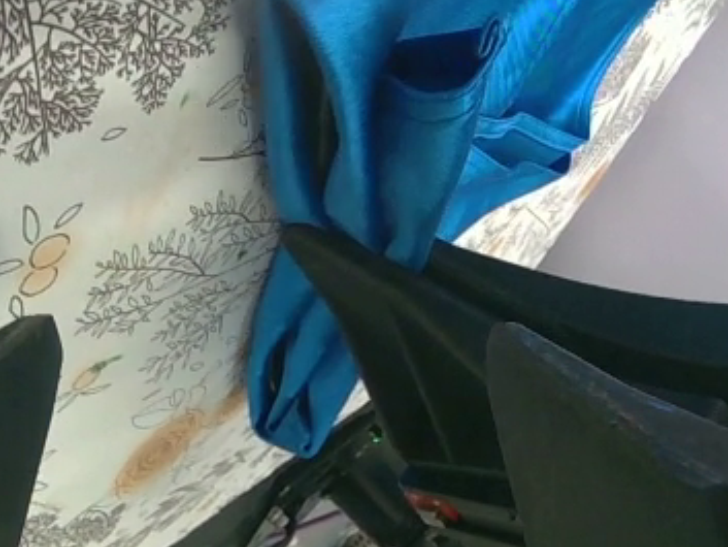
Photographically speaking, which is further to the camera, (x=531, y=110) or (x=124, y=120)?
(x=531, y=110)

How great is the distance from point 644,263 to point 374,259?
0.55m

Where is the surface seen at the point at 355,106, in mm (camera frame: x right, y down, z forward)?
(-2, -36, 174)

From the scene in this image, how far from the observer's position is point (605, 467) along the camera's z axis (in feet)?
0.33

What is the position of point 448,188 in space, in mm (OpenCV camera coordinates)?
(19, -20, 192)

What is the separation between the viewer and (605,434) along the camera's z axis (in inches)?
3.92

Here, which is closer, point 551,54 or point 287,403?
point 551,54

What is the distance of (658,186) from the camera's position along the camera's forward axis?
69.0 centimetres

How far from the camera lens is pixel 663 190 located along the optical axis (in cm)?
69.1

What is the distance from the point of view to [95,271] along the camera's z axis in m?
0.18

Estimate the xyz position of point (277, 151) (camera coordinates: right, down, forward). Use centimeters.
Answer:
(-2.1, -3.0, 19.5)

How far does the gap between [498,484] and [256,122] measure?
114 mm

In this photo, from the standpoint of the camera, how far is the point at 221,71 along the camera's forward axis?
0.17 metres

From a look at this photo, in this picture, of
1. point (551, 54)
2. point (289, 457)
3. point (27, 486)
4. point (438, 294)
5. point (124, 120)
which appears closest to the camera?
point (27, 486)

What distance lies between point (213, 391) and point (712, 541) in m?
0.23

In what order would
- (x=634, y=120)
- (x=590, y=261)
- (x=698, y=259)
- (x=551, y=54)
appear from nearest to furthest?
(x=551, y=54), (x=634, y=120), (x=698, y=259), (x=590, y=261)

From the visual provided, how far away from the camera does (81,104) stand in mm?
138

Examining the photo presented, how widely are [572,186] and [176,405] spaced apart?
0.40 meters

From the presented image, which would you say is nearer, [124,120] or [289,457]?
[124,120]

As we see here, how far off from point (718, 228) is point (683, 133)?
0.266ft

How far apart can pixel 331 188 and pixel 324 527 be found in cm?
54.2

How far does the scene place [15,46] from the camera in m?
0.12

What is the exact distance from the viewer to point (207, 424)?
0.31 m
